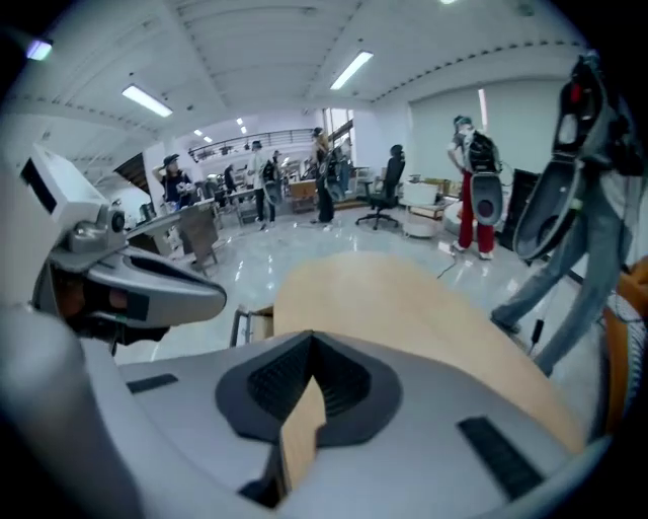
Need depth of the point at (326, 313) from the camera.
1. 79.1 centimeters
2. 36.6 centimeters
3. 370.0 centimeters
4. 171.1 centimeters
2.

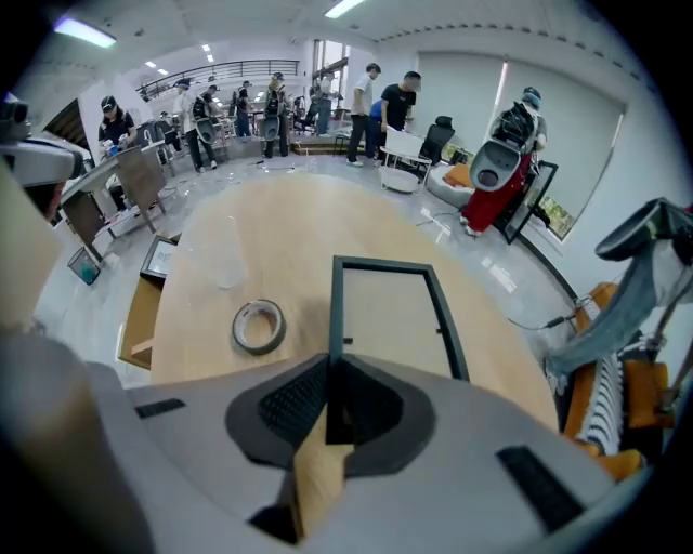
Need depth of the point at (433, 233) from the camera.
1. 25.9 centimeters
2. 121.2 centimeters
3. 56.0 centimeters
2.

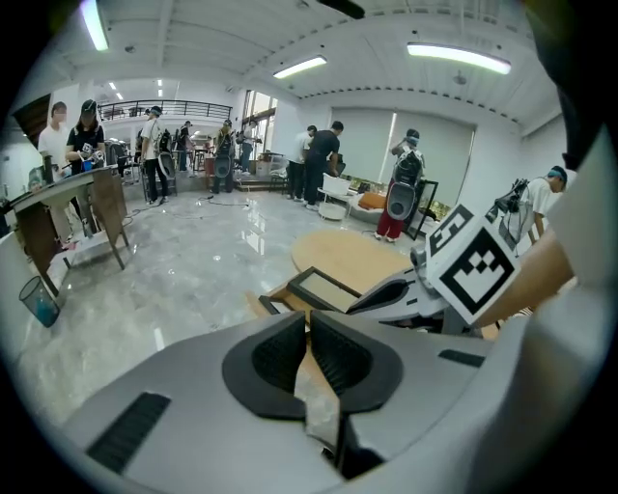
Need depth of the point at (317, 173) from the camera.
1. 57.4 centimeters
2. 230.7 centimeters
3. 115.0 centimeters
2.

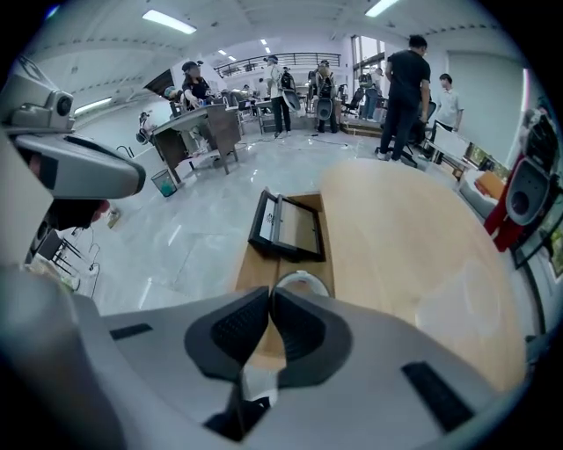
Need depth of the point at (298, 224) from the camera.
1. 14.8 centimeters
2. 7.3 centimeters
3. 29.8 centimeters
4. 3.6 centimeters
3.

